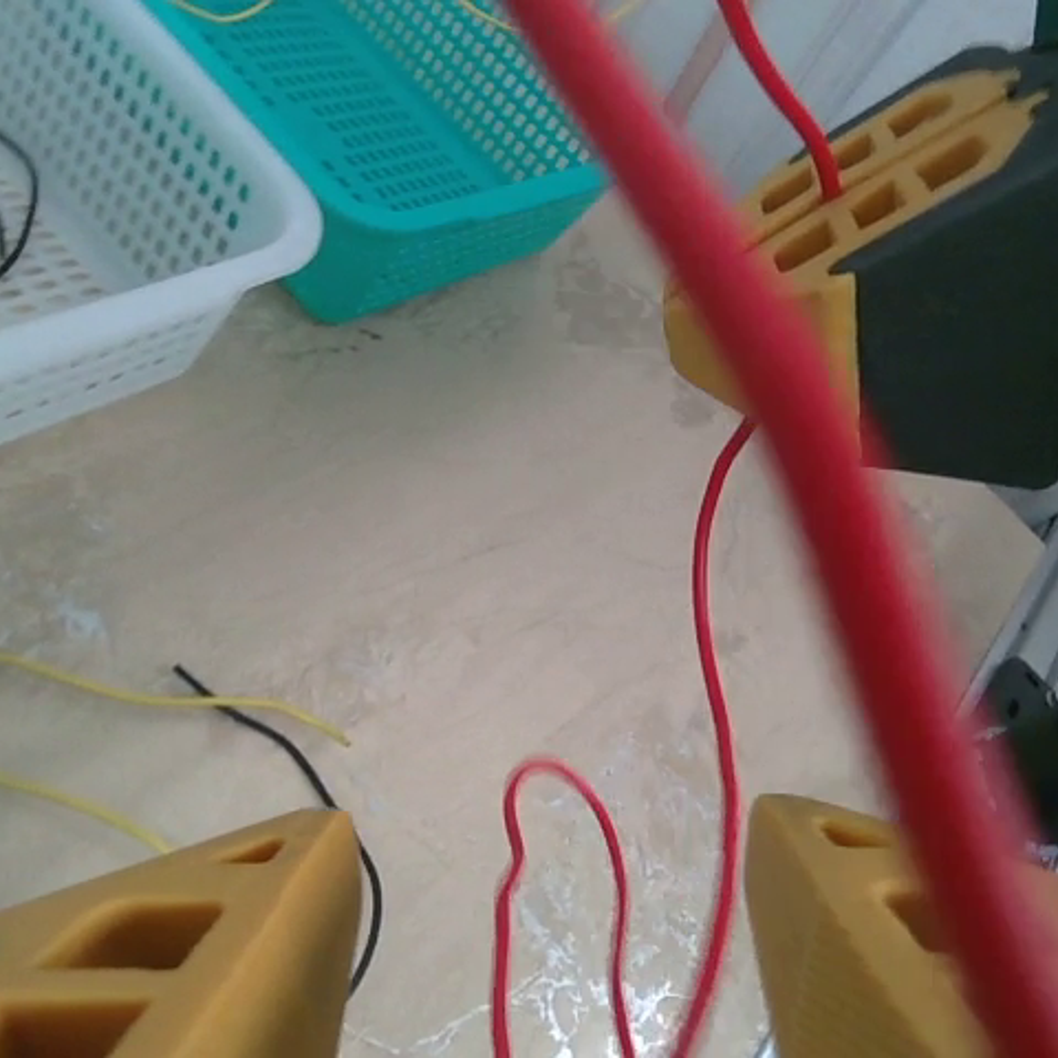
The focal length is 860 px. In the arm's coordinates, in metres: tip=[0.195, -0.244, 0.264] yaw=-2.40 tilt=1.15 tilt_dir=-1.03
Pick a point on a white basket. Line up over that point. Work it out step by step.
White basket: at (173, 210)
Where the gripper would land: (223, 1052)
Error right in the picture ≈ -0.101 m
Error up in the picture ≈ 0.311 m
Picture right, in the arm's axes = (cos(yaw), sin(yaw)) = (cos(-2.40), sin(-2.40)) = (-0.737, -0.675)
Picture up, in the arm's axes = (-sin(yaw), cos(yaw)) = (0.675, -0.737)
Move = error right · picture right + error up · picture up = -0.101 · (-0.737, -0.675) + 0.311 · (0.675, -0.737) = (0.284, -0.161) m
Target = tip + move = (0.195, -0.244) + (0.284, -0.161) = (0.479, -0.405) m
Distance to move = √(0.284² + (-0.161)²) = 0.326 m
Lined up before moving (within 0.02 m)? 0.326 ≥ 0.02, so no
